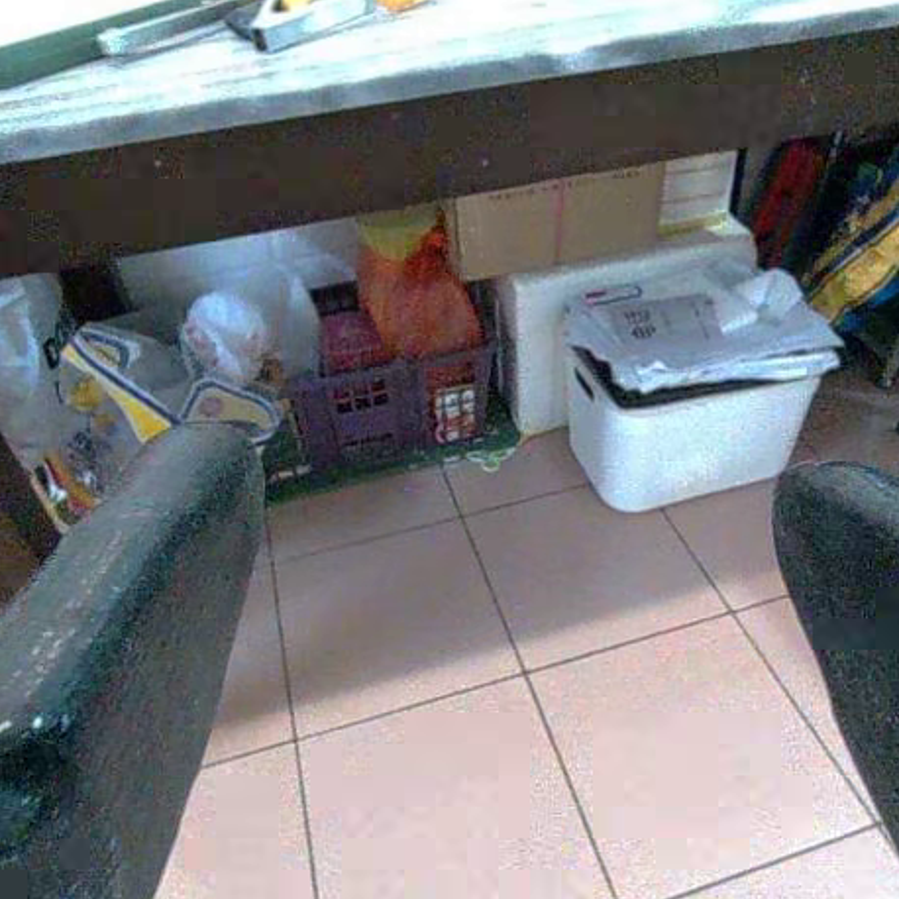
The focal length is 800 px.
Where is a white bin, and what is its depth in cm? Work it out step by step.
Location: (648, 458)
Opposite edges: (570, 427), (790, 452)
Size in pixels = √((790 - 570)² + (452 - 427)²) = 221 px
Physical size ≈ 29.8 cm
Depth = focal length · physical size / size in pixels = 800 · 29.8 / 221 = 107.9 cm
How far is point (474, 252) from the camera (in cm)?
102.9
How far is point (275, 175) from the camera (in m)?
0.48
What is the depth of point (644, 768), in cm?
82.6
